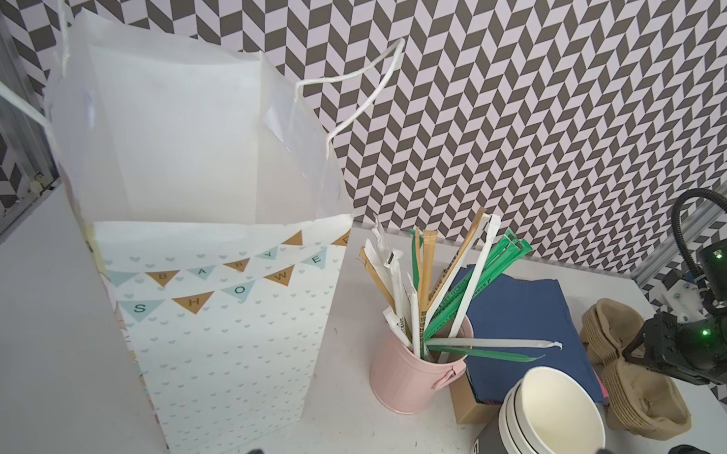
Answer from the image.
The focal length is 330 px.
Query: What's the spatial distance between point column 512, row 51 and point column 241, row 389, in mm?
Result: 520 millimetres.
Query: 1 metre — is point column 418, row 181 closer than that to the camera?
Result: Yes.
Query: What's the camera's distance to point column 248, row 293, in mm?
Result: 200 millimetres.
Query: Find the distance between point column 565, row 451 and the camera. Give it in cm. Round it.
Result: 25 centimetres.
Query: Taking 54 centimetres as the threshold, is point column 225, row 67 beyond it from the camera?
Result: No.
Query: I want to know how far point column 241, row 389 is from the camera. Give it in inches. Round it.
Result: 10 inches.
